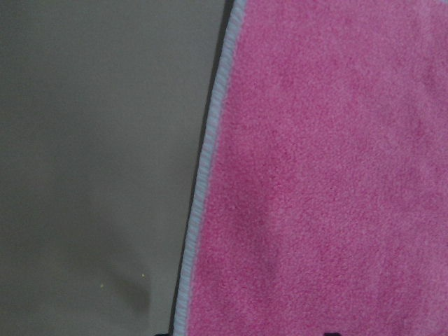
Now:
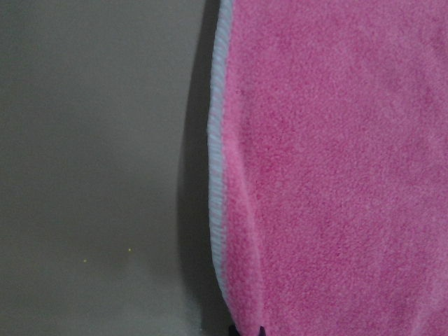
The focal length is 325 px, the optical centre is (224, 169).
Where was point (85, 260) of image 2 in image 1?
[100, 283]
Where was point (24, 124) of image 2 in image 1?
[48, 157]
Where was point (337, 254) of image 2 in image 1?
[336, 276]
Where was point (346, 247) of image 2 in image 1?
[344, 269]
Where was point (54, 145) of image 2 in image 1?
[75, 176]
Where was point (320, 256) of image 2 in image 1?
[321, 278]
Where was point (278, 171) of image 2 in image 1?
[282, 198]
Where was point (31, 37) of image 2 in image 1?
[57, 78]
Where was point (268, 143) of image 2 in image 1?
[272, 173]
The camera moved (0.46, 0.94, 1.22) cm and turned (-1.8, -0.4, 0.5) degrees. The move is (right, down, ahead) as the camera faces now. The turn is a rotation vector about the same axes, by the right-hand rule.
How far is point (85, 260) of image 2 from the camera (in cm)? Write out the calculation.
Match in image 1: (100, 283)
Lens distortion: small
With the camera's turn undone = (100, 283) rotated by (1.8, 0.4, -0.5) degrees = (105, 272)
Shift in x = 105 - 85 = 20 px
Pixels from centre = 105 - 224 = -119 px
Depth = (focal length × move right - pixels from centre × move ahead) / shift = (325 × 0.46 - (-119) × 1.22) / 20 = (149.5 - (-145.18)) / 20 = 294.68 / 20 = 14.7 cm
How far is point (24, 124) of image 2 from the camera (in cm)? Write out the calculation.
Match in image 1: (48, 157)
Lens distortion: small
With the camera's turn undone = (48, 157) rotated by (1.8, 0.4, -0.5) degrees = (51, 148)
Shift in x = 51 - 24 = 27 px
Pixels from centre = 51 - 224 = -173 px
Depth = (focal length × move right - pixels from centre × move ahead) / shift = (325 × 0.46 - (-173) × 1.22) / 27 = (149.5 - (-211.06)) / 27 = 360.56 / 27 = 13.4 cm
